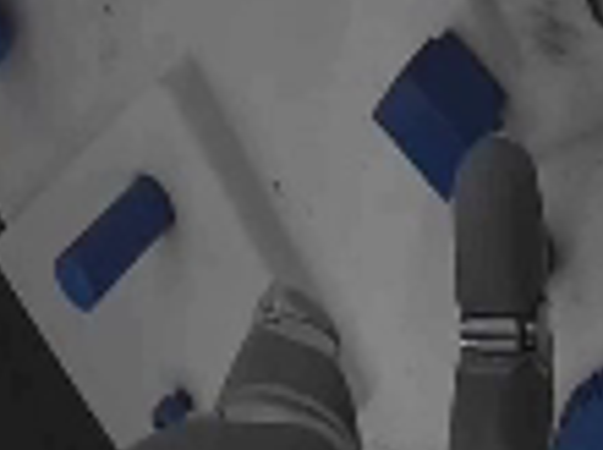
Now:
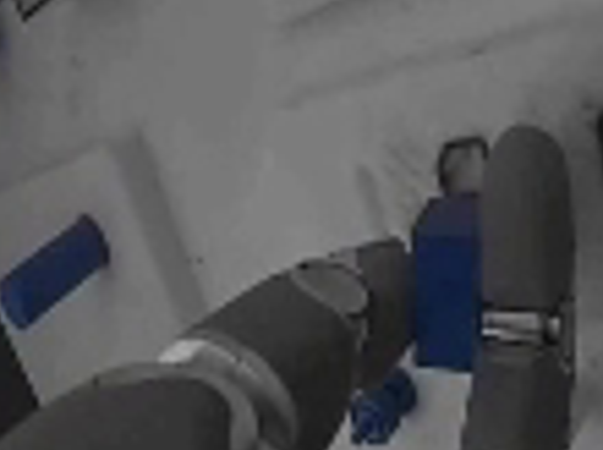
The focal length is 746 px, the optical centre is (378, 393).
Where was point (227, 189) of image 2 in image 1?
[305, 84]
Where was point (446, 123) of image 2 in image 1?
out of view
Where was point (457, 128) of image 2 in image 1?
out of view
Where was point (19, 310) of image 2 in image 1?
[82, 288]
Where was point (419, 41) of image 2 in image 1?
out of view
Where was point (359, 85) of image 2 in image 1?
out of view
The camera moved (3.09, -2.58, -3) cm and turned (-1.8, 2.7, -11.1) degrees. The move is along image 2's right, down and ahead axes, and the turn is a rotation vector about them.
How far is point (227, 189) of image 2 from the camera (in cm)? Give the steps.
Match in image 1: (305, 84)
Lens distortion: too large to triangulate
Estimated depth ~ 21.9 cm
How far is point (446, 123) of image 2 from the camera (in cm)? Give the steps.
Match in image 1: out of view, so can't triangulate
Estimated depth ~ 15.5 cm
